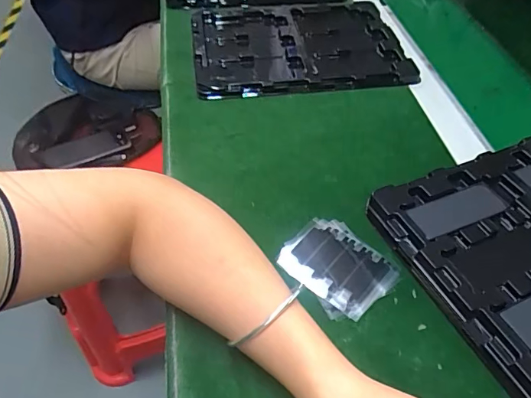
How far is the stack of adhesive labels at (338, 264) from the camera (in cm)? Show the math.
Endpoints: (300, 232), (374, 304)
Physical size ≈ 8.9 cm
Apparent size = √((374 - 300)² + (304 - 232)²) = 103 px
Focal length ≈ 440 px
Distance from the camera = focal length · physical size / apparent size = 440 · 8.9 / 103 = 38.0 cm
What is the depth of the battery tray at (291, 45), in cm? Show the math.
Endpoints: (194, 72), (412, 60)
Physical size ≈ 30.0 cm
Apparent size = √((412 - 194)² + (72 - 60)²) = 218 px
Distance from the camera = focal length · physical size / apparent size = 440 · 30.0 / 218 = 60.6 cm
